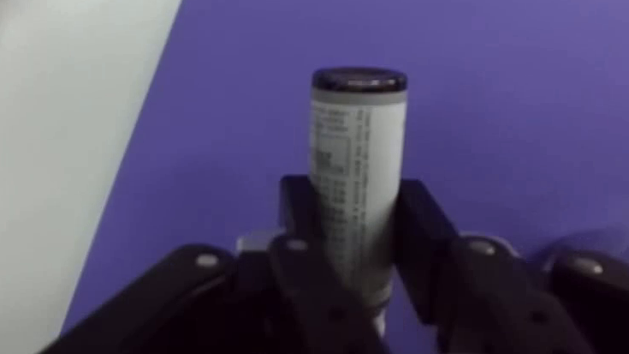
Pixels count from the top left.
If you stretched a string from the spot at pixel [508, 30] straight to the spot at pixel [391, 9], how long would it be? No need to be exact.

2 in.

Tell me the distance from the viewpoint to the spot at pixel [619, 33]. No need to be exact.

10 in.

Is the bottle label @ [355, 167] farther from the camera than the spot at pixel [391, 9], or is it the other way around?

The spot at pixel [391, 9].

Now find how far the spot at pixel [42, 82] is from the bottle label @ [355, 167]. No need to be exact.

6 in.

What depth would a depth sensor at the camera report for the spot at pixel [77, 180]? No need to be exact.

10 in.

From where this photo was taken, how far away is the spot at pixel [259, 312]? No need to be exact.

5 in.

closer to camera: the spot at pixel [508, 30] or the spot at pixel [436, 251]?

The spot at pixel [436, 251].

